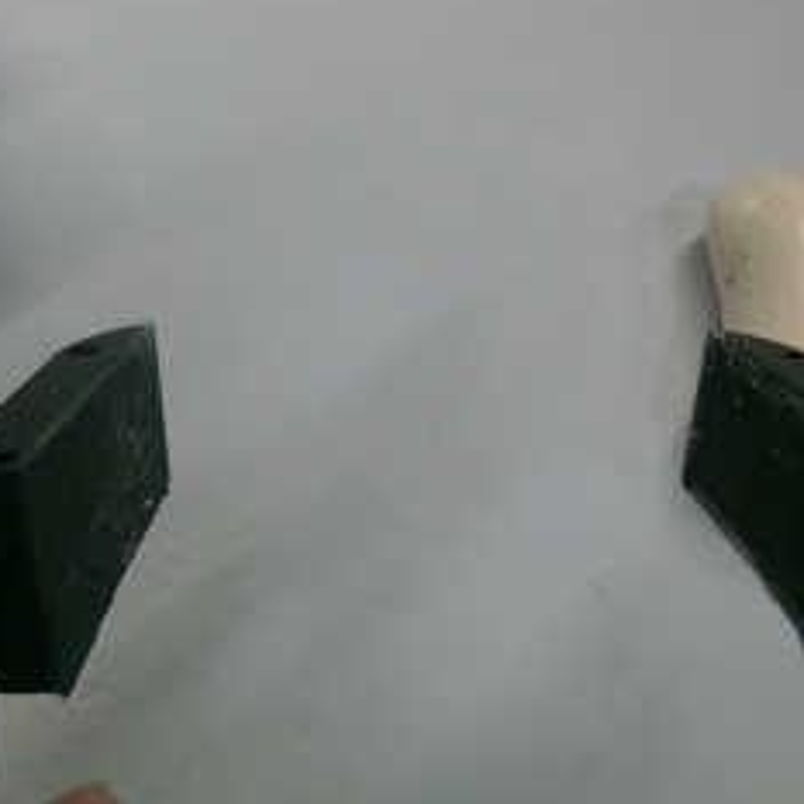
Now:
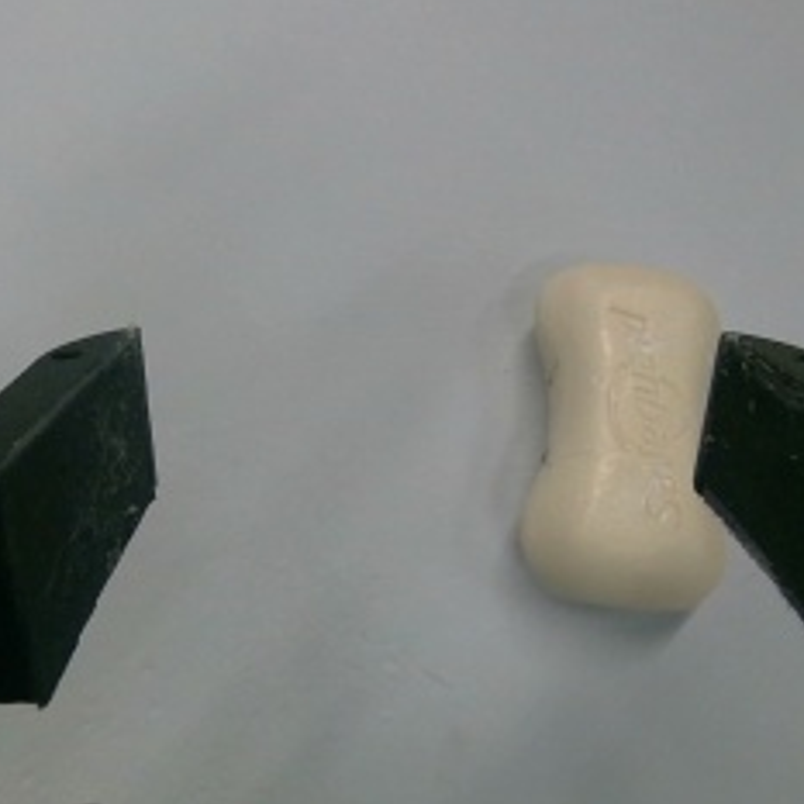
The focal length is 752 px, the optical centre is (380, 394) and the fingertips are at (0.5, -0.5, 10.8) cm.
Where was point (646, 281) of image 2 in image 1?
out of view
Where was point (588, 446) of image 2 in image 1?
[795, 328]
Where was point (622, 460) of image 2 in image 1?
out of view
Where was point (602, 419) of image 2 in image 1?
out of view
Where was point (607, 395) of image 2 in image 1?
out of view
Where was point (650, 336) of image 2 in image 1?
out of view
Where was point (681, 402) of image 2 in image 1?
out of view
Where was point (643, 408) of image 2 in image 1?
out of view
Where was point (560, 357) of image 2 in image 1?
[747, 250]
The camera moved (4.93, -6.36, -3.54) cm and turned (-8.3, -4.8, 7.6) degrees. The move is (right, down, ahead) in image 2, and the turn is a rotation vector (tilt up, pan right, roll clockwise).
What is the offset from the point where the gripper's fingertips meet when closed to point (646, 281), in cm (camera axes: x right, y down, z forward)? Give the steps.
In image 1: out of view, so can't triangulate
Depth ≈ 20.3 cm
Right of the camera = (x − centre x) × depth ÷ focal length = (646 − 380) × 20.3 ÷ 752 = 7.2 cm
Down from the camera = (y − centre y) × depth ÷ focal length = (281 − 394) × 20.3 ÷ 752 = -3.1 cm
Offset = (right, down, depth) − fingertips = (7.2, -3.1, 20.3) − (0.5, -0.5, 10.8) = (6.7, -2.6, 9.5) cm
Between the fingers? no
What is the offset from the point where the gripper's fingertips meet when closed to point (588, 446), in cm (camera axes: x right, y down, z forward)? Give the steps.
In image 1: (795, 328)
Lens distortion: small
Without the rotation = (795, 328) rotated by (8.3, 4.8, -7.6) degrees = (874, 146)
Shift in y = 146 − 446 = -300 px
Pixels from centre = 146 − 394 = -248 px
Depth = (focal length × move down − pixels from centre × move ahead) ÷ shift = (752 × (-6.36) − (-248) × (-3.54)) ÷ (-300) = (-4782.72 − 877.92) ÷ (-300) = -5660.64 ÷ (-300) = 18.9 cm
Right of the camera = (x − centre x) × depth ÷ focal length = (588 − 380) × 18.9 ÷ 752 = 5.2 cm
Down from the camera = (y − centre y) × depth ÷ focal length = (446 − 394) × 18.9 ÷ 752 = 1.3 cm
Offset = (right, down, depth) − fingertips = (5.2, 1.3, 18.9) − (0.5, -0.5, 10.8) = (4.7, 1.8, 8.1) cm
Between the fingers? no
